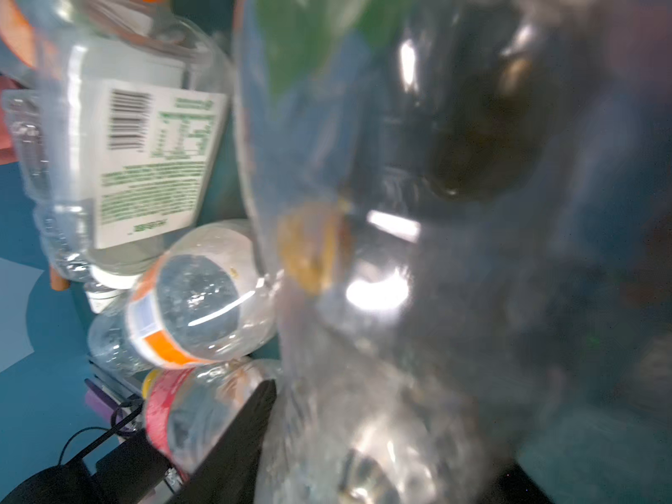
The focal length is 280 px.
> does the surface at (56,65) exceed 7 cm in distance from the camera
yes
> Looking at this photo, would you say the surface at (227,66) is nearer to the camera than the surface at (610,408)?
no
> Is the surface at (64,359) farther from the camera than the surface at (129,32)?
yes
